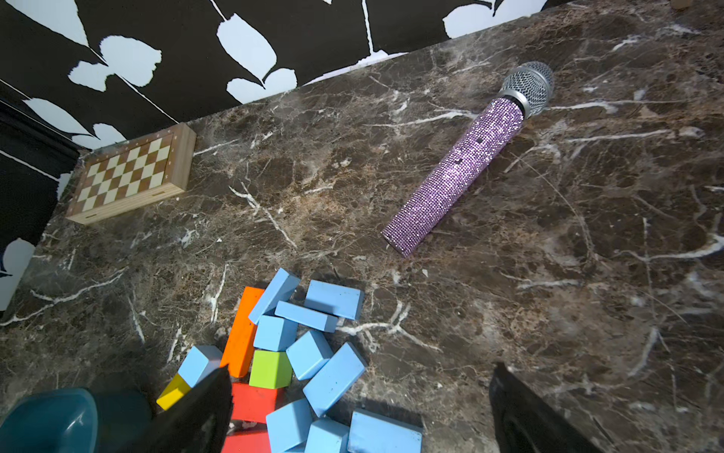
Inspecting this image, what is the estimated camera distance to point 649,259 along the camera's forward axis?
215 millimetres

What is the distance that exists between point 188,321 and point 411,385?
0.951 ft

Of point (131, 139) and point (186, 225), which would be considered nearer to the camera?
point (186, 225)

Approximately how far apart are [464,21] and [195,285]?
52.5 centimetres

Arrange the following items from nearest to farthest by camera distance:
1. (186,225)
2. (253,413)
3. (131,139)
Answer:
(253,413), (186,225), (131,139)

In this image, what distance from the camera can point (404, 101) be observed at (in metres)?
0.358

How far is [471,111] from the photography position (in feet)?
1.050

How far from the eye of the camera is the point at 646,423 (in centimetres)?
18.2

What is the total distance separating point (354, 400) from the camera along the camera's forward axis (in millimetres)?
244

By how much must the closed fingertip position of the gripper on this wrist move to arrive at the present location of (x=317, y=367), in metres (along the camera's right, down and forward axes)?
(-0.040, 0.069, 0.148)

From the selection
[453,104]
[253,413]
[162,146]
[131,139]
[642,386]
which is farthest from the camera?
[131,139]

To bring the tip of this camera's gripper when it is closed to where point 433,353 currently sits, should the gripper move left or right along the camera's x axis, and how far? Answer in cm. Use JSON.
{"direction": "right", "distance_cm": 7.0}

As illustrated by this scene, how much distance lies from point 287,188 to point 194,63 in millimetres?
288

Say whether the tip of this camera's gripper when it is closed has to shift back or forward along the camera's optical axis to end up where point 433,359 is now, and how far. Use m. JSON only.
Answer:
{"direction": "forward", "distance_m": 0.141}

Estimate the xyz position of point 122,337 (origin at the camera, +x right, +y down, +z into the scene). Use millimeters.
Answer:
(-331, 136, 355)

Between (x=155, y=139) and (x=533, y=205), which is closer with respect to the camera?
(x=533, y=205)

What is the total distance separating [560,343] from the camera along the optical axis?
0.699 ft

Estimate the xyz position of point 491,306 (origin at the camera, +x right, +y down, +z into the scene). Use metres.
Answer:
(0.125, 0.064, 0.237)

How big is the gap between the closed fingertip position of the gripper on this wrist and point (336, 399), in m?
0.172

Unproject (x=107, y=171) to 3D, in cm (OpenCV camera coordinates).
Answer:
(-46.3, -10.5, 46.6)

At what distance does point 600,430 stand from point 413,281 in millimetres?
171

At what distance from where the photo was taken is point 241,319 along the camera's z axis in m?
0.296

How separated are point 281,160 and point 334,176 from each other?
99 millimetres

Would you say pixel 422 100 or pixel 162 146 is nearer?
pixel 422 100

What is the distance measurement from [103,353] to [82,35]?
45.6 centimetres

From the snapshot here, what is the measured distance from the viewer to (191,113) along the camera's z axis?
1.716ft

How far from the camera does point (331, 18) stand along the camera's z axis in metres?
0.378
